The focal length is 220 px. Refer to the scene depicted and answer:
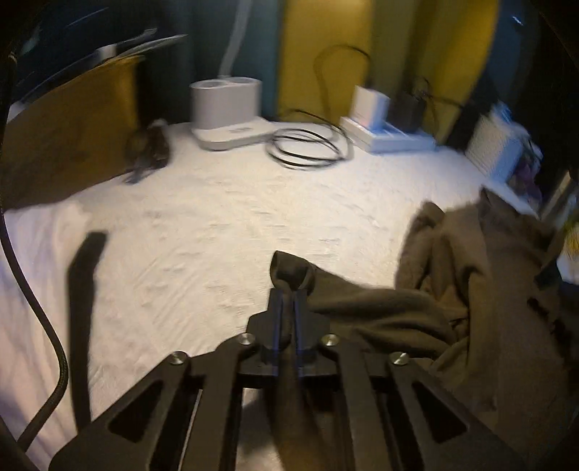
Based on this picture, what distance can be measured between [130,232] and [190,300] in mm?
87

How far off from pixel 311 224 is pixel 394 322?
4.00 inches

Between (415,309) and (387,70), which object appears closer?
(415,309)

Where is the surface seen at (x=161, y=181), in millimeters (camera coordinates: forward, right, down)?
(197, -129, -59)

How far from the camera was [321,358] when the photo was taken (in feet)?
0.23

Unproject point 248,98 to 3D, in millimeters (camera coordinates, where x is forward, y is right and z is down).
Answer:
(256, -53, -191)

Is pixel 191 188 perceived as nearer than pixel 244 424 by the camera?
No

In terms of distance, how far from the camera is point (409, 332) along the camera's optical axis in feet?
0.34

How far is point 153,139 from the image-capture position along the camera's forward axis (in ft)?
0.69

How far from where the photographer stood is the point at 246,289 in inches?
5.46

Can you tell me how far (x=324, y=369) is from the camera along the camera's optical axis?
0.07m

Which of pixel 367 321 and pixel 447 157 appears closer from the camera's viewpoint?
pixel 367 321

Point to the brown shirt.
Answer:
(470,290)

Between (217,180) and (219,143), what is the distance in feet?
0.23

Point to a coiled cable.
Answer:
(307,149)

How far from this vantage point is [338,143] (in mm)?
291

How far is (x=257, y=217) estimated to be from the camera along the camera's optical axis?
0.591ft

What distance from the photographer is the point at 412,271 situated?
13.8 cm

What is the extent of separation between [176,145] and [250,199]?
0.15m
